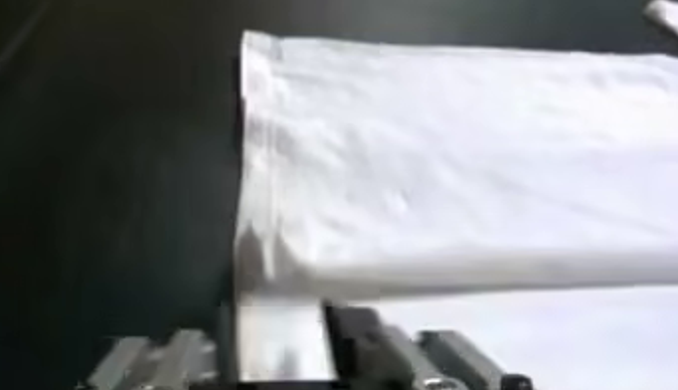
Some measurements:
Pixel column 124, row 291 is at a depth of 27.6 cm.
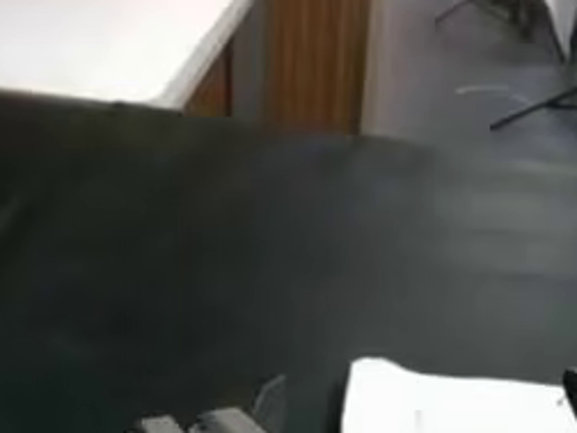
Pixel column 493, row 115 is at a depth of 242.4 cm.
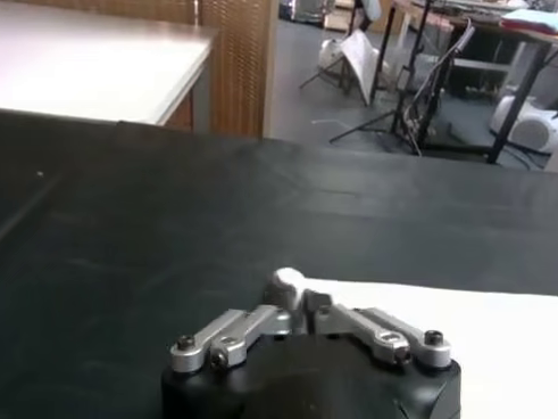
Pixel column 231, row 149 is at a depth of 36.7 cm.
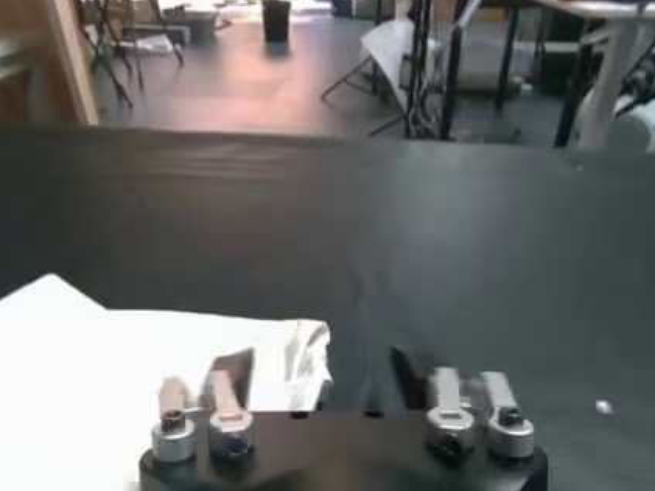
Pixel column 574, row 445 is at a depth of 22.4 cm.
